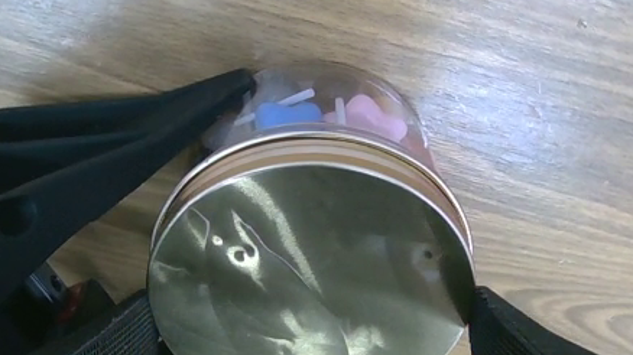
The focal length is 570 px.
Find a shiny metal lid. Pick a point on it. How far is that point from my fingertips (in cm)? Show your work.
Where the fingertips would meet: pixel (313, 301), depth ≈ 14.9 cm
Shiny metal lid: pixel (311, 267), depth ≈ 13.4 cm
Forward = object depth - fingertip depth = 13.4 - 14.9 = -1.5 cm
Right of the fingertips ≈ 0.0 cm
Down from the fingertips ≈ -1.0 cm
Total distance = sqrt(forward^2 + right^2 + down^2) = sqrt((-1.5)^2 + 0.0^2 + (-1.0)^2) = 1.8 cm
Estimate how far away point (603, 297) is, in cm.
23.6
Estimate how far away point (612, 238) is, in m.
0.218
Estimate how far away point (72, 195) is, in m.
0.130
